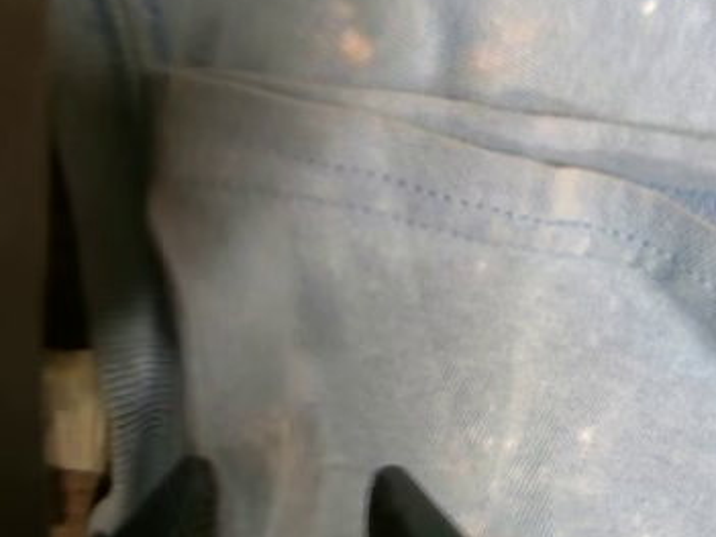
In the picture from the camera on the wrist, what's the up/down difference between the gray garment located at (549, 190) and the gripper's direction line in inches? Answer in JSON. Count down as positive.

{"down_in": -1.3}

How far should the end effector advance along its axis to be level with the gray garment located at (549, 190) in inches? Answer in JSON.

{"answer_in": 1.4}

What's the sideways correction so the jaws line up with the gray garment located at (549, 190) in inches? Answer in JSON. Count left as positive.

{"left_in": -1.7}

